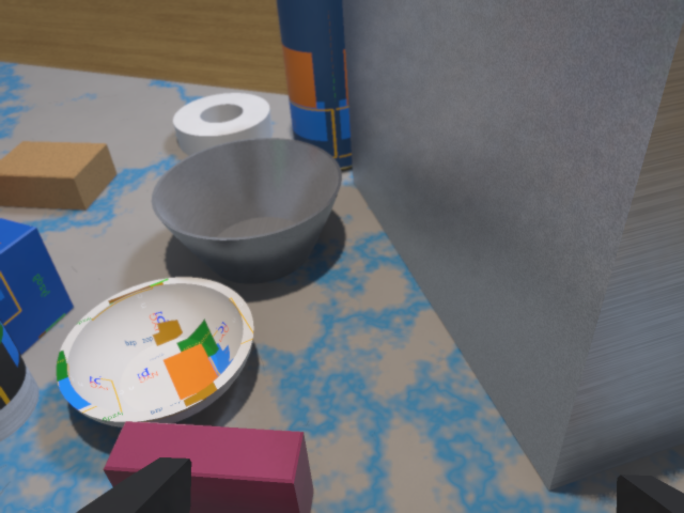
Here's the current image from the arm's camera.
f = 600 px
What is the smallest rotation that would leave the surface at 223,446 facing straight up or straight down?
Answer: 0°
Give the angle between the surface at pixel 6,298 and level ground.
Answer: 90°
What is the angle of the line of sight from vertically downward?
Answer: 51°
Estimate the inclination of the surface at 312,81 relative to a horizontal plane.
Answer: 90°
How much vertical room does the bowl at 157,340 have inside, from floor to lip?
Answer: 0.9 inches
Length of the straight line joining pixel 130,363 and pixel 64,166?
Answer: 6.7 inches
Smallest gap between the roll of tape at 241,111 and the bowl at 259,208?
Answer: 2.7 inches
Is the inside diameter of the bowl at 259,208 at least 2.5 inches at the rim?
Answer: yes
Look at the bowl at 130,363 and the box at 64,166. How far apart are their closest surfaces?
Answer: 4.9 inches
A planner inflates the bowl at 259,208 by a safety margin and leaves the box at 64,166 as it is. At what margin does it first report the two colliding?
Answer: 3.2 inches
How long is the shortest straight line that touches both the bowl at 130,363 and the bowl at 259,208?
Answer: 0.5 inches
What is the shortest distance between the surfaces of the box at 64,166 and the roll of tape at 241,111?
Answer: 1.9 inches
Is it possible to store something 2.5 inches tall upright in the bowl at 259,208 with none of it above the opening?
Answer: no
